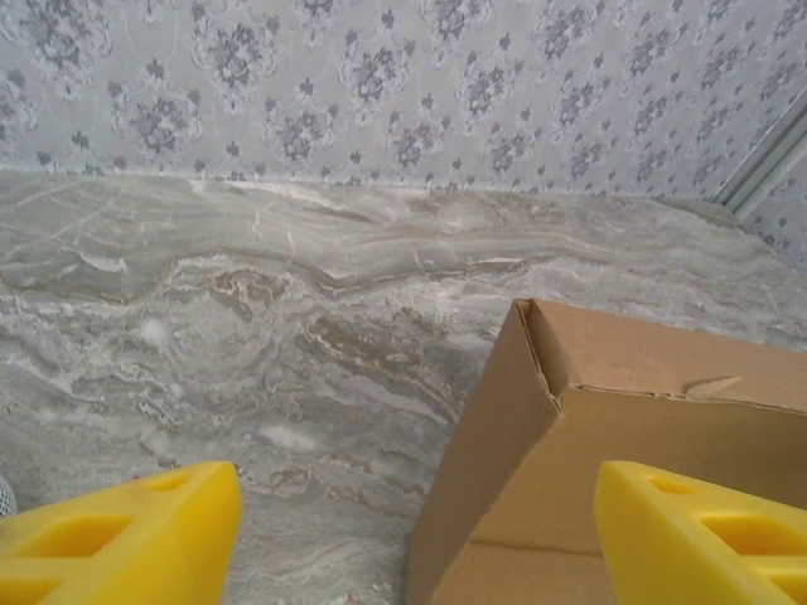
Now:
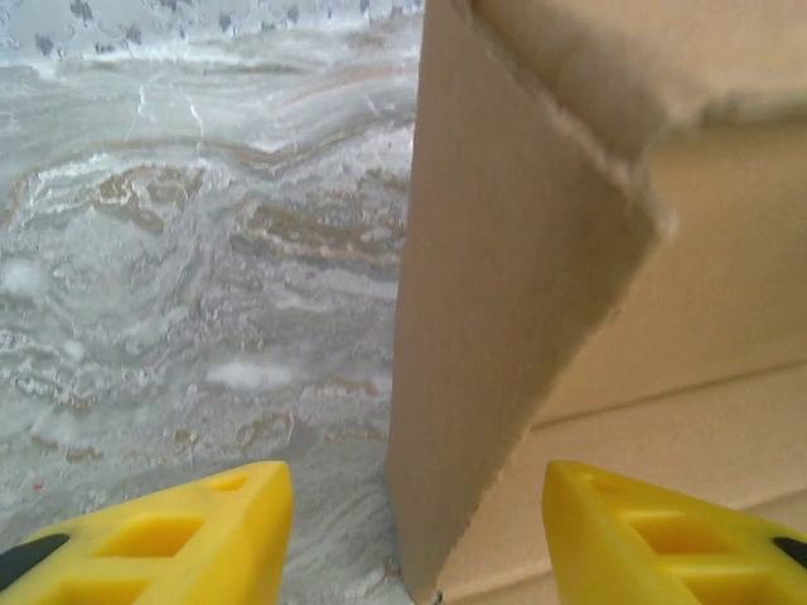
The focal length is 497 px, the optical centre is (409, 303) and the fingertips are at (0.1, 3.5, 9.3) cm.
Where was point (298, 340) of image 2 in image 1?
[325, 421]
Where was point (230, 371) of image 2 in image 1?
[275, 431]
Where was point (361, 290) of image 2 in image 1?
[377, 396]
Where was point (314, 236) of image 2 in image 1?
[353, 348]
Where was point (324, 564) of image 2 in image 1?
[308, 581]
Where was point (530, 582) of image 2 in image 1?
out of view
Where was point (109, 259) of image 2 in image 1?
[211, 331]
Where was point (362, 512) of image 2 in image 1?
[341, 553]
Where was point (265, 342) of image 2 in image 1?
[303, 416]
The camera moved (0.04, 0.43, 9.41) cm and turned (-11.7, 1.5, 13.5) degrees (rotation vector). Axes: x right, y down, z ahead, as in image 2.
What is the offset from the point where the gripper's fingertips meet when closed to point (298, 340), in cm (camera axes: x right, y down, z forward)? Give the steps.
In image 1: (325, 421)
Lens distortion: small
Without the rotation = (325, 421) rotated by (11.7, -1.5, -13.5) degrees = (332, 336)
Shift in x = 332 − 298 = 34 px
Pixels from centre = 332 − 409 = -77 px
Depth = (focal length × move right − pixels from centre × move ahead) / shift = (497 × 0.04 − (-77) × 9.41) / 34 = (19.88 − (-724.57)) / 34 = 744.45 / 34 = 21.9 cm
Right of the camera = (x − centre x) × depth / focal length = (298 − 409) × 21.9 / 497 = -4.9 cm
Down from the camera = (y − centre y) × depth / focal length = (340 − 303) × 21.9 / 497 = 1.6 cm
From the fingertips = (right, down, depth) − fingertips = (-4.9, 1.6, 21.9) − (0.1, 3.5, 9.3) = (-5.0, -1.9, 12.6) cm
Would the fingertips close on that exact spot? no
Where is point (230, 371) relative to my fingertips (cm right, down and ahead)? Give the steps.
In image 1: (275, 431)
Lens distortion: small
Without the rotation = (275, 431) rotated by (11.7, -1.5, -13.5) degrees = (287, 356)
Shift in x = 287 − 230 = 57 px
Pixels from centre = 287 − 409 = -122 px
Depth = (focal length × move right − pixels from centre × move ahead) / shift = (497 × 0.04 − (-122) × 9.41) / 57 = (19.88 − (-1148.02)) / 57 = 1167.9 / 57 = 20.5 cm
Right of the camera = (x − centre x) × depth / focal length = (230 − 409) × 20.5 / 497 = -7.4 cm
Down from the camera = (y − centre y) × depth / focal length = (371 − 303) × 20.5 / 497 = 2.8 cm
From the fingertips = (right, down, depth) − fingertips = (-7.4, 2.8, 20.5) − (0.1, 3.5, 9.3) = (-7.5, -0.7, 11.2) cm
Would the fingertips close on that exact spot? no
